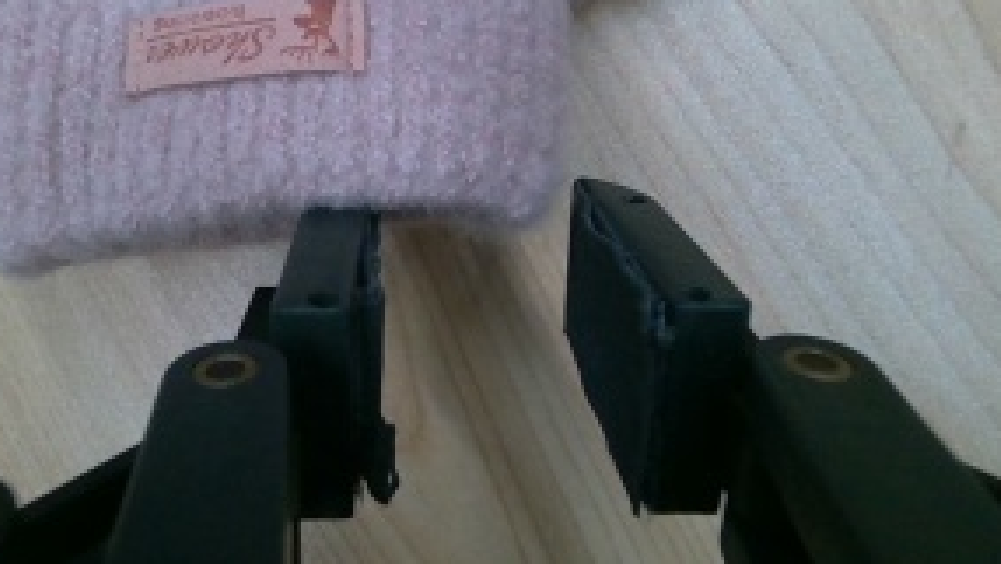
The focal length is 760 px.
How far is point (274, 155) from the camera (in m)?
0.10
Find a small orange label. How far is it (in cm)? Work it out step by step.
Location: (243, 50)
Edge pixels: (239, 1), (246, 74)
Size in the image = sqrt((246 - 239)^2 + (74 - 1)^2) = 73 px
Actual size ≈ 1.0 cm
Depth = focal length * actual size / size in the image = 760 * 1.0 / 73 = 10.4 cm
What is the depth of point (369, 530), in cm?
12.4
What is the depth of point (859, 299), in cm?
12.3
